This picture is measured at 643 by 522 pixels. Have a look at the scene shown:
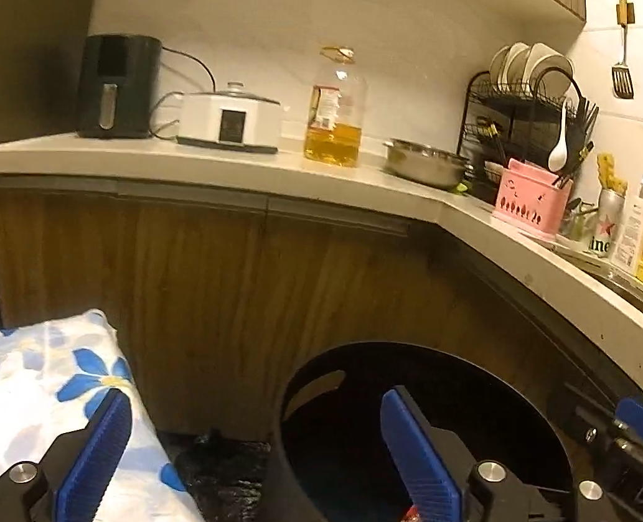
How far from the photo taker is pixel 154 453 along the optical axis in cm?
24.4

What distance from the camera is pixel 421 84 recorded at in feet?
3.994

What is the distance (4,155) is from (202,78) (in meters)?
0.682

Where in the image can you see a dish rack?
(532, 127)

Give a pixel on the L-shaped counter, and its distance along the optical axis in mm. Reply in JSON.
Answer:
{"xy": [158, 157], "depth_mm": 633}

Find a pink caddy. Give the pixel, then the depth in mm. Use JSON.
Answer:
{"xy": [532, 198], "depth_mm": 703}

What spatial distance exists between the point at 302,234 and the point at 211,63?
0.723 metres

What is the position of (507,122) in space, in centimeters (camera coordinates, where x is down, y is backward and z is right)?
(-53.1, -128.4, 72.5)

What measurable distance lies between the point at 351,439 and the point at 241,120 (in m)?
0.760

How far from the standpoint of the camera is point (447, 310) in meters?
0.715

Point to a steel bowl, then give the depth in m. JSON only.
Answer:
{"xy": [426, 167], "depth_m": 1.070}

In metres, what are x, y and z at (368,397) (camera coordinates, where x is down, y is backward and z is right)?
(0.122, -0.332, 0.046)

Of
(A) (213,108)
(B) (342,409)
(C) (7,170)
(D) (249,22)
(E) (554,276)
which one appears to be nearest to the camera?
(B) (342,409)

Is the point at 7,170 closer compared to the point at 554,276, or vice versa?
the point at 554,276

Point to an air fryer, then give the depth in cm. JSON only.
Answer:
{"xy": [117, 86], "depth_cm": 81.7}

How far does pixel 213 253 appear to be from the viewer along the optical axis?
0.725m

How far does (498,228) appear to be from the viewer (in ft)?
1.876

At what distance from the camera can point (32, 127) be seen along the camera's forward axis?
752 millimetres

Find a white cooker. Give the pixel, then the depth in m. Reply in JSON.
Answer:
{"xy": [230, 120], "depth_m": 0.852}

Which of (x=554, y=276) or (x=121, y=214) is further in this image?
(x=121, y=214)

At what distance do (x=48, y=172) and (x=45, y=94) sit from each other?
0.410 meters

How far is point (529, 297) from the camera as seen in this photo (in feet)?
1.631

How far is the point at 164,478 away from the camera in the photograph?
0.744ft
